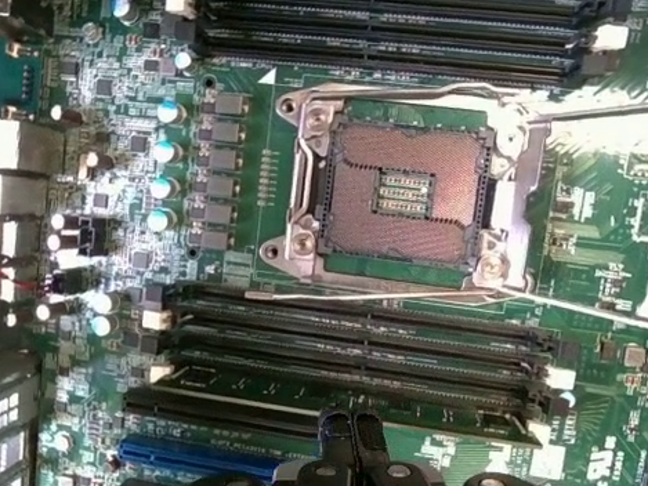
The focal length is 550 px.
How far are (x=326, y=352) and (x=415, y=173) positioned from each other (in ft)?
0.25

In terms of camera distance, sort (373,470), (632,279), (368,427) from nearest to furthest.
1. (373,470)
2. (368,427)
3. (632,279)

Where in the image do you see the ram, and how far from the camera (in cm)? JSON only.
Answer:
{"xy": [353, 391], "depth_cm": 20.2}

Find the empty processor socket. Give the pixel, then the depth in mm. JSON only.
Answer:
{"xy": [401, 195], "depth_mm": 204}

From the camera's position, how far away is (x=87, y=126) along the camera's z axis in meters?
0.22

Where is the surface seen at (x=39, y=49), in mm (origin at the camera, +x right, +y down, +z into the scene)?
(-115, -78, 218)

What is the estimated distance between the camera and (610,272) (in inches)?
7.79

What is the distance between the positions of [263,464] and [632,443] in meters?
0.14

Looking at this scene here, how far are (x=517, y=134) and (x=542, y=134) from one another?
11mm

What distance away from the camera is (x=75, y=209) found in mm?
220

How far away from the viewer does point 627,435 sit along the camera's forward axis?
0.655 ft

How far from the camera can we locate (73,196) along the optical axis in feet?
0.72

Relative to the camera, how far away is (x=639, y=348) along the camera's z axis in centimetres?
19.6

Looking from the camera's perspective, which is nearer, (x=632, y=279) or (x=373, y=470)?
(x=373, y=470)

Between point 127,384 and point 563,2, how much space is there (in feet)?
0.72

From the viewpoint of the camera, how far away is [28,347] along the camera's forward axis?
0.740 feet

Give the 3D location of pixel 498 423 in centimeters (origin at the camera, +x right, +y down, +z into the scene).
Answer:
(6.0, 6.3, 18.7)

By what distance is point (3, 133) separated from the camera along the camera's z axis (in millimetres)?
190

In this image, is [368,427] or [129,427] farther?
[129,427]
